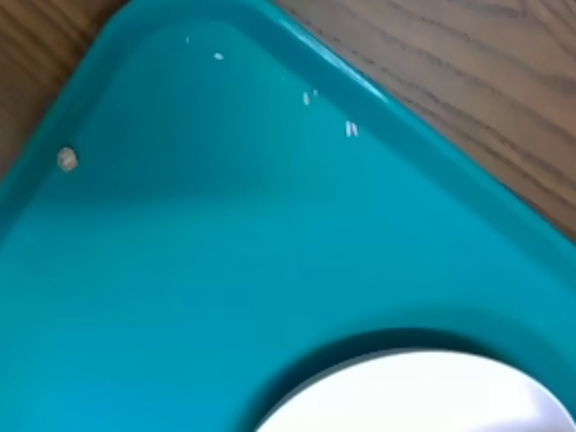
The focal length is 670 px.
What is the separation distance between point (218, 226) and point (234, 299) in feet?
0.122

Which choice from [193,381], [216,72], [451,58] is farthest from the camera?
[193,381]

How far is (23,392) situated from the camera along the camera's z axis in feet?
1.004

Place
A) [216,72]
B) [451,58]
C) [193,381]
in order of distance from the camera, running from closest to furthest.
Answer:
[216,72]
[451,58]
[193,381]

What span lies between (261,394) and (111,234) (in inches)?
4.32

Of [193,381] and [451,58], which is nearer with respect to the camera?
[451,58]

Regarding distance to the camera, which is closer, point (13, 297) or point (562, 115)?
point (13, 297)

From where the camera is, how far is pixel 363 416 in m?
0.339

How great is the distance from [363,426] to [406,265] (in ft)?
0.289

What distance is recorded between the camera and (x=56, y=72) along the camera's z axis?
27.0cm

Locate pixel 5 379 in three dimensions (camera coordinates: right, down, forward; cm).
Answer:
(-13.7, 7.9, 30.3)

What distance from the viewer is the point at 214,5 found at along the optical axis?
264 millimetres

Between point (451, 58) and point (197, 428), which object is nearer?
point (451, 58)

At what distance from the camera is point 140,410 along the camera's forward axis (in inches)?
12.55

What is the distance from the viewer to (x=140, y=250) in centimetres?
29.5

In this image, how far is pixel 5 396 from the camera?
0.305 m

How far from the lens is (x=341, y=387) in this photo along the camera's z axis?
32.8 cm

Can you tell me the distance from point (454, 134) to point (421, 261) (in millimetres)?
59

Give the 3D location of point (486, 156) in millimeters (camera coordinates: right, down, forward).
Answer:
(87, -26, 315)

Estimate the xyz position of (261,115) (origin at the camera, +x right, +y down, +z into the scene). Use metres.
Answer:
(-0.012, -0.042, 0.287)

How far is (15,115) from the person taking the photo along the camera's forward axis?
27.2 centimetres

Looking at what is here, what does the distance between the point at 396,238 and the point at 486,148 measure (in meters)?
0.055

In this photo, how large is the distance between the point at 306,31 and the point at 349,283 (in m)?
0.116
